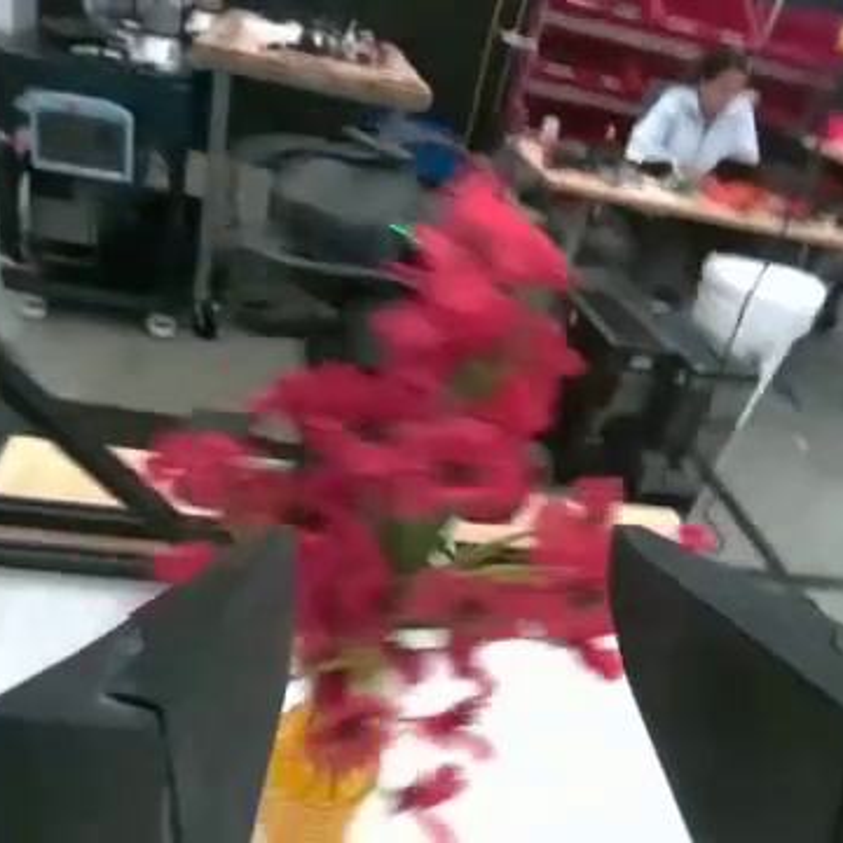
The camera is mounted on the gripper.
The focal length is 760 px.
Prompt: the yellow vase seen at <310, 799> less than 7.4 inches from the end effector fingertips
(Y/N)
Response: N.

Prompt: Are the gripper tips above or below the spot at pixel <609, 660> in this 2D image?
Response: Above.

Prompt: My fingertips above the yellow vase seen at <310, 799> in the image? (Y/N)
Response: Y.

